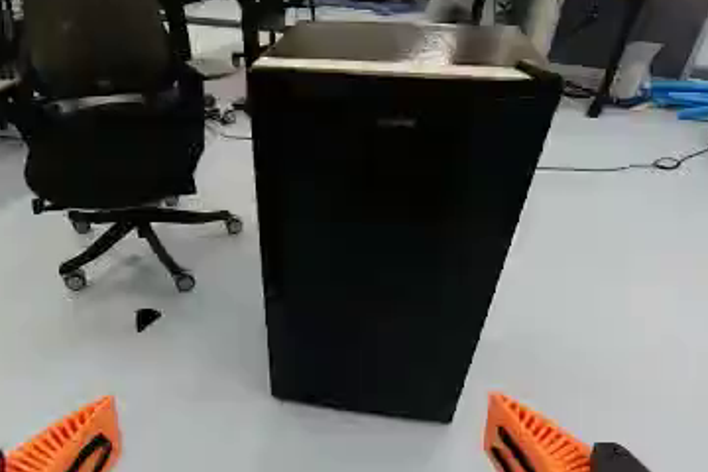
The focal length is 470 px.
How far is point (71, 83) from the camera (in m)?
1.295
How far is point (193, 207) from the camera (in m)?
1.961
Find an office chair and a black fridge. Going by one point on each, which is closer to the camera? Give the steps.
Office chair: pixel (105, 99), depth ≈ 145.5 cm
Black fridge: pixel (394, 236), depth ≈ 83.9 cm
Compare the depths: 83.9 < 145.5
Closer: black fridge
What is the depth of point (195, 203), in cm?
197.4
